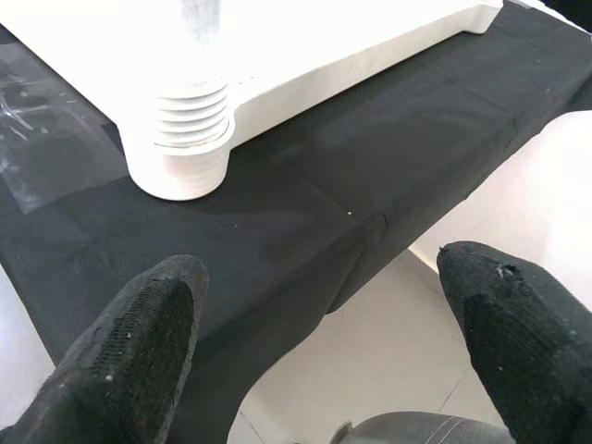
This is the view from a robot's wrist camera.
Distance, the point at (512, 28) to the point at (241, 220)? Answer in cm.
Answer: 55.1 centimetres
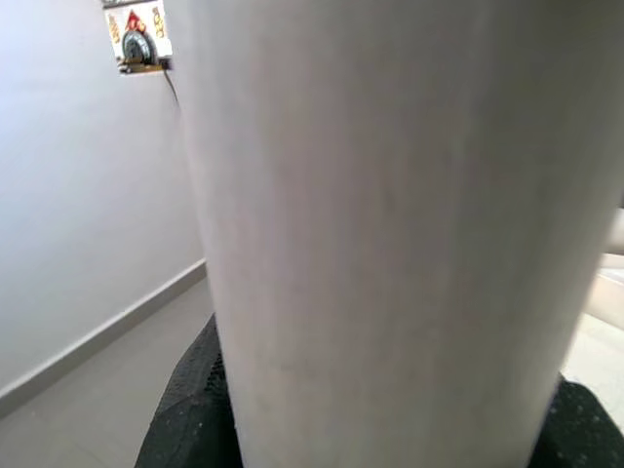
Distance, the point at (382, 295) to the point at (300, 155)? Answer in cm.
Answer: 2.0 centimetres
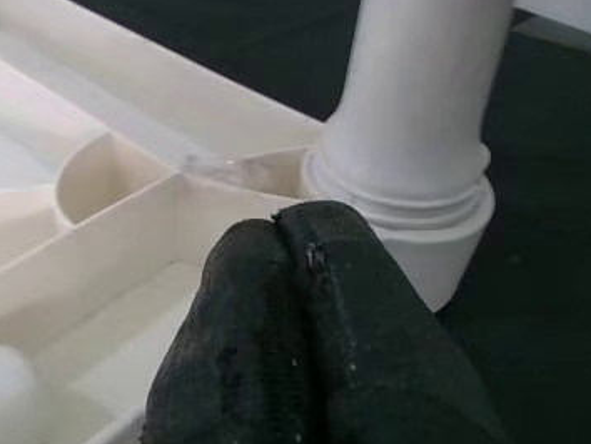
Distance, the point at (351, 171) to the point at (202, 70)? Answer in cm.
Answer: 8.4 centimetres
